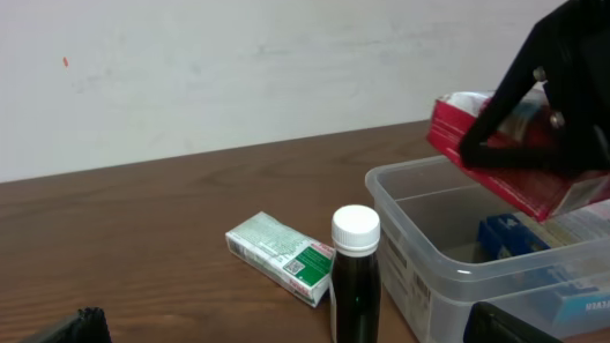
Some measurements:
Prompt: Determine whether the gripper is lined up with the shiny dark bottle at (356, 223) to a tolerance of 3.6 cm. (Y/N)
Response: N

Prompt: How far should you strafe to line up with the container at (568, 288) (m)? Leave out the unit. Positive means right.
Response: 0.180

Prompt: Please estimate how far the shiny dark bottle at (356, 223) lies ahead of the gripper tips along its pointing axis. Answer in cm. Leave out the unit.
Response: 12.6

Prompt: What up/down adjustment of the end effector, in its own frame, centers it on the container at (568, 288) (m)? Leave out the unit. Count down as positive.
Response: 0.083

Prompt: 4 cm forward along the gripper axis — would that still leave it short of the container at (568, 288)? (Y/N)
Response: Y

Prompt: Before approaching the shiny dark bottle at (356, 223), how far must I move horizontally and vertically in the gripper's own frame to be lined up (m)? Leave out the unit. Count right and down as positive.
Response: 0.048, 0.046

